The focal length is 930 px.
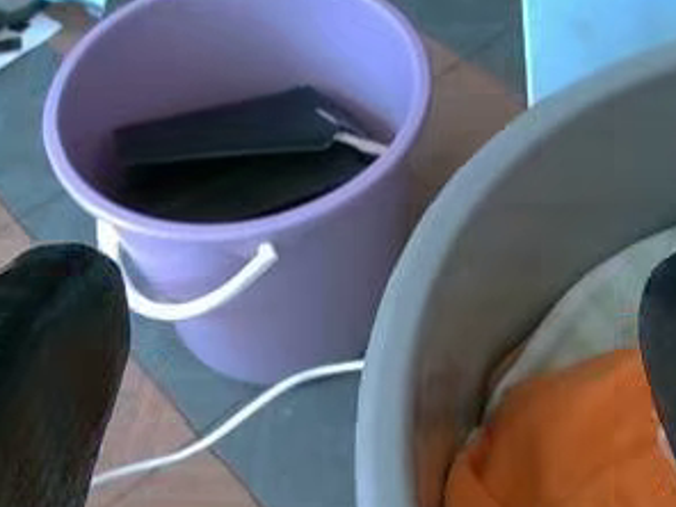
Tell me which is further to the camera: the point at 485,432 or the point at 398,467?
the point at 485,432

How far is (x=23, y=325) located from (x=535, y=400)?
0.288m

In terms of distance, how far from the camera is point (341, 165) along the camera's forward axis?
81.4cm

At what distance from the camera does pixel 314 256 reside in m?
0.726

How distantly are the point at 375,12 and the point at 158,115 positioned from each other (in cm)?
22.9

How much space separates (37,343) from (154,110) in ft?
2.708

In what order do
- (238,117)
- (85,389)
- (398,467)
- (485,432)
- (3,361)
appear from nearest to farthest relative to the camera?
(3,361) < (85,389) < (398,467) < (485,432) < (238,117)

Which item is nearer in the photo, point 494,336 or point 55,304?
point 55,304

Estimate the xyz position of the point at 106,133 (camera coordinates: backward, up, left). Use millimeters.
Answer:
(-836, 108, 211)

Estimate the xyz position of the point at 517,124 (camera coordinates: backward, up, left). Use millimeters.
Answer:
(-323, 45, -62)

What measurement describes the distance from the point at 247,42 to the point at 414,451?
27.12 inches

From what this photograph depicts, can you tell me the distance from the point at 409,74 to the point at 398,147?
0.089m

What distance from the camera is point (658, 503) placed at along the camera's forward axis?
0.297 metres

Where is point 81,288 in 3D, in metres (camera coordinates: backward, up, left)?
(-0.090, -0.003, 0.025)

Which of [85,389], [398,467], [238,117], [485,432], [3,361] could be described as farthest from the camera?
[238,117]

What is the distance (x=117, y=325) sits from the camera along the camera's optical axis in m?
0.104

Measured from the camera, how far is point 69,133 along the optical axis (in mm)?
783

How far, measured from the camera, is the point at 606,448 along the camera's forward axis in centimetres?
31.5

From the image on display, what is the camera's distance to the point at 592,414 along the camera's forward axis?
0.325m

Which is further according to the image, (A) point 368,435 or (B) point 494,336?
(B) point 494,336

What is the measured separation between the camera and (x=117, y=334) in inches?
4.09

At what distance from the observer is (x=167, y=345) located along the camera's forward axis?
3.142ft

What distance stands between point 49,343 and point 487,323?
0.888 feet
